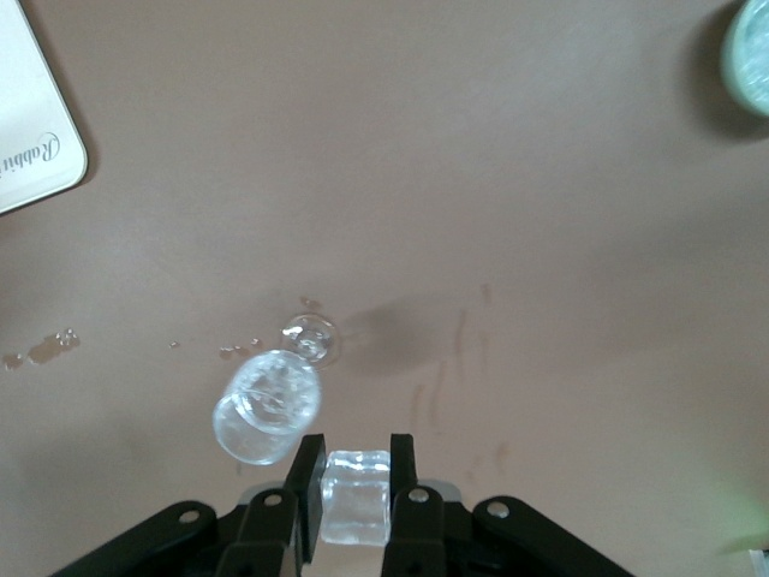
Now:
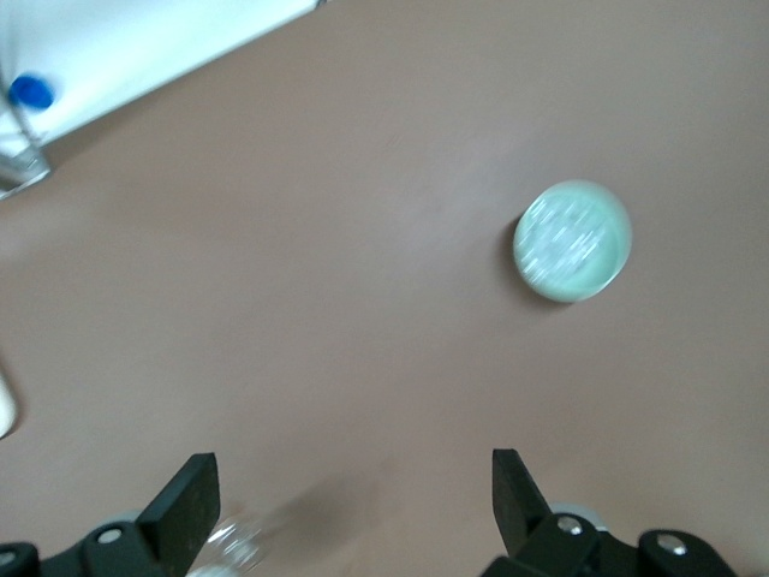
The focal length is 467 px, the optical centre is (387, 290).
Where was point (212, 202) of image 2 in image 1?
out of view
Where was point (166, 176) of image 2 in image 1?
out of view
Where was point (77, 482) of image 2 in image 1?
[149, 248]
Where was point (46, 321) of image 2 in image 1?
[118, 57]
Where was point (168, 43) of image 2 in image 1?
out of view
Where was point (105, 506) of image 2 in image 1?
[176, 278]
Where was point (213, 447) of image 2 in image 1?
[293, 236]
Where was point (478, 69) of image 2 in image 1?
out of view
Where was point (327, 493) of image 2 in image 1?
[411, 309]
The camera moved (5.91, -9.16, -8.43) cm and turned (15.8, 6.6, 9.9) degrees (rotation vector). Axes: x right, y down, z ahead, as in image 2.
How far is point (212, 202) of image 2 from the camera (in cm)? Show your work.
In image 1: out of view, so can't triangulate
Estimated depth ≈ 58.7 cm
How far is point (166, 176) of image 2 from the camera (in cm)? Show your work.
In image 1: out of view, so can't triangulate
Estimated depth ≈ 58.6 cm
